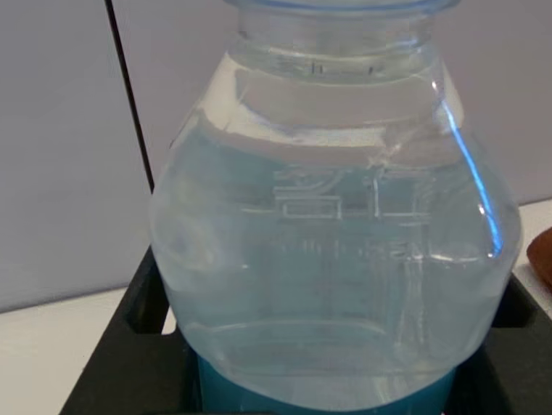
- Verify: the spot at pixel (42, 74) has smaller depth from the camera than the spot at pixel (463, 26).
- Yep.
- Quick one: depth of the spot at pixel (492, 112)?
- 373 mm.
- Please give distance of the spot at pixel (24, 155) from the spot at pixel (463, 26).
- 308 mm.
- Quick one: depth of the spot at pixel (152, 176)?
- 335 mm.
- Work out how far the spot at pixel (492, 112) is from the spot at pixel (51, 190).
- 339 mm.
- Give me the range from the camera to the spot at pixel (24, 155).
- 302 mm.
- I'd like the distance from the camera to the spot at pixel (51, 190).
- 321 mm.
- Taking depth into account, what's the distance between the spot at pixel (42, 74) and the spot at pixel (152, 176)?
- 96 mm.
